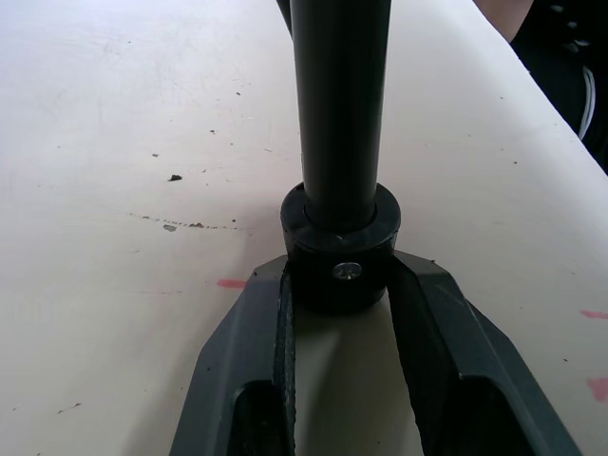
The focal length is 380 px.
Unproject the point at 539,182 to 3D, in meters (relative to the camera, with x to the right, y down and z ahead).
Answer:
(0.089, -0.017, 0.143)

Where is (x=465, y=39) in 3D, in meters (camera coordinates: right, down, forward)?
(0.090, -0.106, 0.211)

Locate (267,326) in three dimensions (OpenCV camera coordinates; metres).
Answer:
(-0.006, 0.017, 0.066)

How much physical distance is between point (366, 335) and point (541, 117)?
0.139m

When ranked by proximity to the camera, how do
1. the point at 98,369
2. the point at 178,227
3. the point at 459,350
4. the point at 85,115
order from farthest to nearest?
the point at 85,115
the point at 178,227
the point at 98,369
the point at 459,350

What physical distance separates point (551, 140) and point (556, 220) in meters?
0.050

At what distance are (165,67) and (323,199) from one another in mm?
147

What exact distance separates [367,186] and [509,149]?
4.35 inches

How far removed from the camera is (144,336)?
95 millimetres

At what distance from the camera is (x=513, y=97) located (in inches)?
7.08

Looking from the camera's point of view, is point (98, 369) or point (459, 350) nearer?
point (459, 350)

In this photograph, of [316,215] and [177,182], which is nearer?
[316,215]

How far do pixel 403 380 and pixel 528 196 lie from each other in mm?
90

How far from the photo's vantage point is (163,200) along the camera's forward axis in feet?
0.409

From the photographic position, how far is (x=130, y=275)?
0.106m

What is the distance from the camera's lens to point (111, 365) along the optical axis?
0.089m

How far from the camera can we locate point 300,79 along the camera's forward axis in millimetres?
65

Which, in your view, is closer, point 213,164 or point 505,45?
point 213,164

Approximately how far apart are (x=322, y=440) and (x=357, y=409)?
10 millimetres

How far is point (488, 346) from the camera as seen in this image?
0.205 feet

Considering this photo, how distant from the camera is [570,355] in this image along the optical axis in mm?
97

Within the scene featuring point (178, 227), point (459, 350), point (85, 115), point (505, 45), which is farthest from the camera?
point (505, 45)

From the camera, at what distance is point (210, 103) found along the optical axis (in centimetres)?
16.6
